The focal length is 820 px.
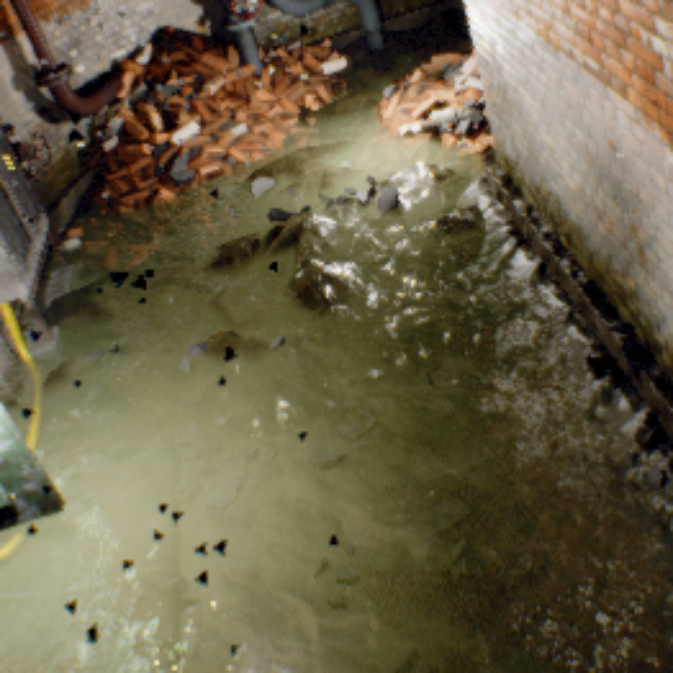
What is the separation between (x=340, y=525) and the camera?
5.40m

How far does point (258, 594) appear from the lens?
5186 mm

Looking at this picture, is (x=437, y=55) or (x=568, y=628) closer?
(x=568, y=628)

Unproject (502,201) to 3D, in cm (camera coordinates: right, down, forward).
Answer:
(139, -115, 674)

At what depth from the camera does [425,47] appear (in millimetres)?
9896

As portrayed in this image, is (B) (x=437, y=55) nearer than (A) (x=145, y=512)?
No

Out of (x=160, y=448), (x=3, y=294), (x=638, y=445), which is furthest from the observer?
(x=3, y=294)

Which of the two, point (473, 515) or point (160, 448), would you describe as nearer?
point (473, 515)

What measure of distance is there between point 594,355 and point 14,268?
447 centimetres

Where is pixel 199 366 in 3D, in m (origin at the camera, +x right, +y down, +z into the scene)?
(-1.06, 0.19, 6.47)

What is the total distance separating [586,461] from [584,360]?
69 cm

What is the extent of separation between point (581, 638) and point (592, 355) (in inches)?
67.5

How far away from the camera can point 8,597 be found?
5.29 meters

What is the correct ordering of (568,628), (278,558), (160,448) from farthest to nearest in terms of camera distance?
(160,448) → (278,558) → (568,628)

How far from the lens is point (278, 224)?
752 cm

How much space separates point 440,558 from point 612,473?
3.66ft

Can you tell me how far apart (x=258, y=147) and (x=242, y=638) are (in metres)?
5.50

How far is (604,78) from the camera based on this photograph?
12.7 ft

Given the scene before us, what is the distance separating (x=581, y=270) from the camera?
5509mm

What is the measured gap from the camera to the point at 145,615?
513 cm

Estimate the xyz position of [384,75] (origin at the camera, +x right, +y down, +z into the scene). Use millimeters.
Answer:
(585, -3232, 9747)

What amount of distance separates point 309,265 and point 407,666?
318 cm

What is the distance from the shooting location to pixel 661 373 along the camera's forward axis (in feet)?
15.2
